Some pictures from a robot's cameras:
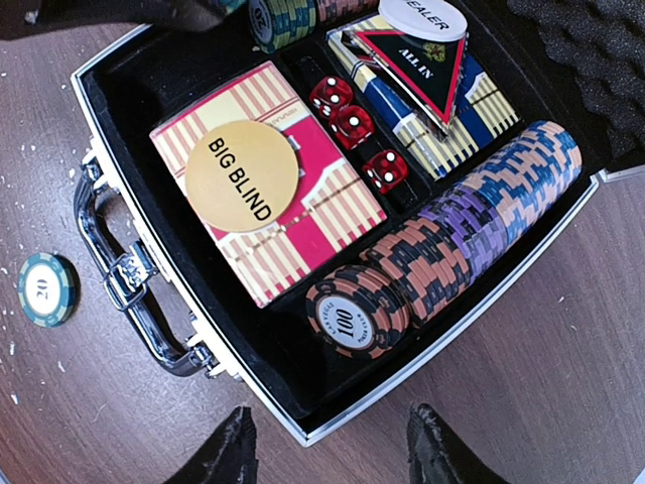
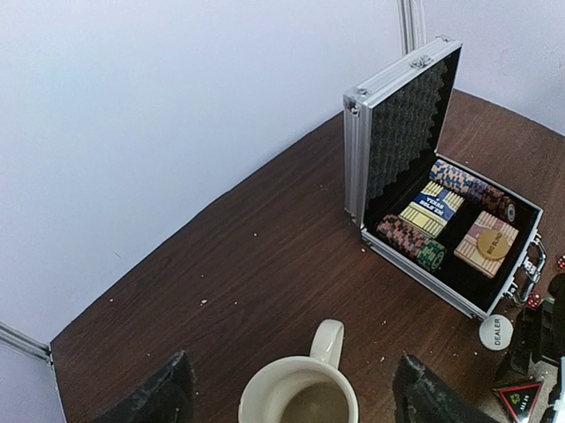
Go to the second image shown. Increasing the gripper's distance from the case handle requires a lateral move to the left.
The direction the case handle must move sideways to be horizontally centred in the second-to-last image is right.
